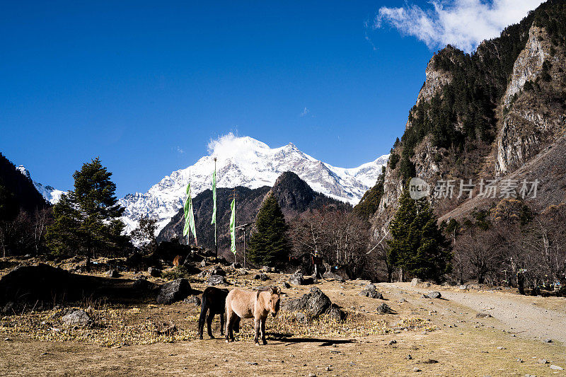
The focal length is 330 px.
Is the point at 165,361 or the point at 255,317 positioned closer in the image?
the point at 165,361

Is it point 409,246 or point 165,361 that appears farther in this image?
point 409,246

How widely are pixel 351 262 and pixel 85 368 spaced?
156 feet

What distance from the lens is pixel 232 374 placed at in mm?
6891

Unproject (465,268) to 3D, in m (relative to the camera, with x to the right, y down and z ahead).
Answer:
(29.34, 12.83, 52.28)

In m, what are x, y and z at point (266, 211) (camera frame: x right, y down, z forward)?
(-3.10, 4.23, 60.81)

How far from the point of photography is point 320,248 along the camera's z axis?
54.0 meters

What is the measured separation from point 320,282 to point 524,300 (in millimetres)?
15069

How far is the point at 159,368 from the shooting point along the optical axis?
7.39 meters

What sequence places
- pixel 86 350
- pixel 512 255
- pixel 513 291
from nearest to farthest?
pixel 86 350
pixel 513 291
pixel 512 255

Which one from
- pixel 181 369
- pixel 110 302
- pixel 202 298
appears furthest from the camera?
pixel 110 302

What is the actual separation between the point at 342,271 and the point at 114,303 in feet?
132

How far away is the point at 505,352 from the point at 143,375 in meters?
9.29

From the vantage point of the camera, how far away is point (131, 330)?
1186cm

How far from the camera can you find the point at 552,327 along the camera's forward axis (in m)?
14.3

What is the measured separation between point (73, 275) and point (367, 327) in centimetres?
1736

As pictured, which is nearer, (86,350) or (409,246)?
(86,350)

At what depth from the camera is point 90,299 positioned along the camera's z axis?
15.8 metres

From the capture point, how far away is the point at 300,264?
5850cm

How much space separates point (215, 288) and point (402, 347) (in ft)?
21.1

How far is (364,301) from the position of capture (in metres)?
19.3

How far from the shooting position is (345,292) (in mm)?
22984

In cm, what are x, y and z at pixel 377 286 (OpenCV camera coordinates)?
(838, 872, 2891)
